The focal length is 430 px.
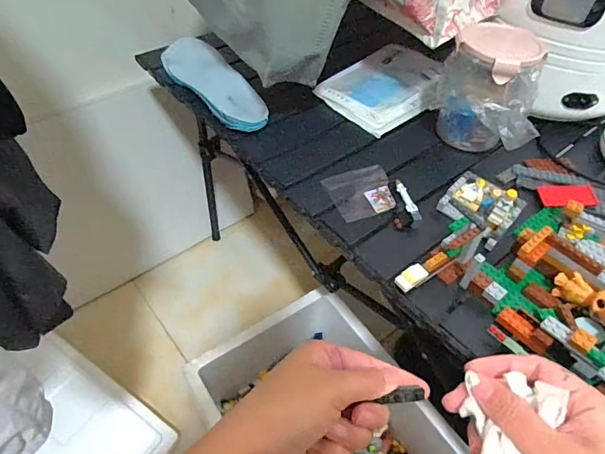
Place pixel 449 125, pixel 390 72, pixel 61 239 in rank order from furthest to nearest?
1. pixel 61 239
2. pixel 390 72
3. pixel 449 125

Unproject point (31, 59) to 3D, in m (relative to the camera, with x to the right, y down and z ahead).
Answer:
(-0.463, -0.286, 0.737)

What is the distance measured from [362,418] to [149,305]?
0.810 meters

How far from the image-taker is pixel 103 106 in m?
0.844

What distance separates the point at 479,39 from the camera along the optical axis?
56.3 centimetres

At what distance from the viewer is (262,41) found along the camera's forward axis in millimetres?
511

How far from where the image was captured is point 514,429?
0.861 feet

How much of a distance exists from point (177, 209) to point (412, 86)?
0.626 meters

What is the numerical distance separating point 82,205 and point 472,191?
0.776m

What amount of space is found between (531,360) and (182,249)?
36.10 inches

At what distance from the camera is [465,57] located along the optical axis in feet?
1.732

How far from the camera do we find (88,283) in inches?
37.64

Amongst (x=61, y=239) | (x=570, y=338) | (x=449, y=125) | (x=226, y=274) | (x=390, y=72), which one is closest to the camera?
(x=570, y=338)

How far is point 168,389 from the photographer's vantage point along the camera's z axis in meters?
0.842

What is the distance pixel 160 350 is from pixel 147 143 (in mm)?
442

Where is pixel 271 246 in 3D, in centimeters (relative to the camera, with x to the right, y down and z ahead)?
(-7.8, 4.9, 107.6)

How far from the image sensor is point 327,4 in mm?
482

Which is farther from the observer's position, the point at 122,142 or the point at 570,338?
the point at 122,142

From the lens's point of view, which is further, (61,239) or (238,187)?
(238,187)

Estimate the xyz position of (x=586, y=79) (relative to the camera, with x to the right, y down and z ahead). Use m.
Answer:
(0.383, -0.200, 0.582)

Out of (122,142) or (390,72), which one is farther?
(122,142)

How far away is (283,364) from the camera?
0.909 ft

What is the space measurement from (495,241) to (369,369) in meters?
0.273
